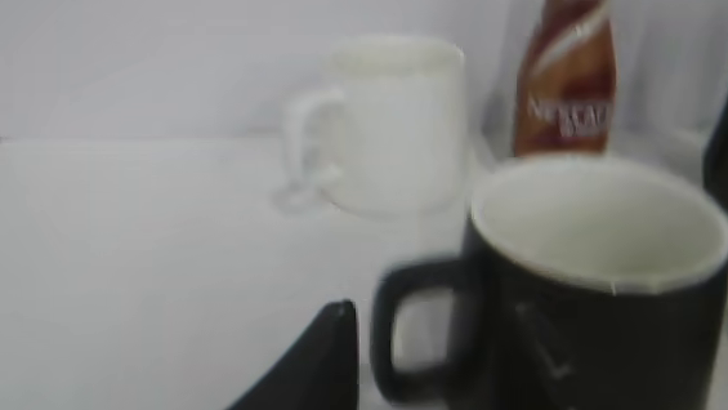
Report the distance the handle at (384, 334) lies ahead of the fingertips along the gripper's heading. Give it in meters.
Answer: 0.074 meters
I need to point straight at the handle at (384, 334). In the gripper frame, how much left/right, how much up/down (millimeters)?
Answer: 12 millimeters left / 45 millimeters down
